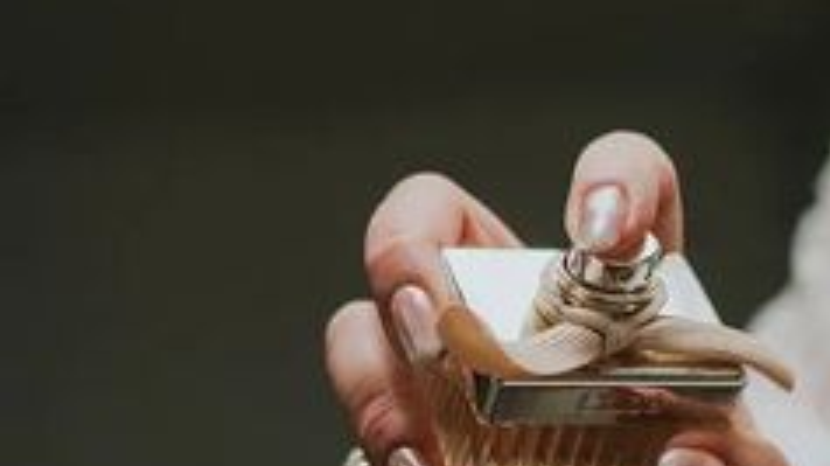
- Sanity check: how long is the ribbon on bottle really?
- Best guess, 0.069 metres.
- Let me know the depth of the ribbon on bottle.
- The ribbon on bottle sits about 0.821 metres away.
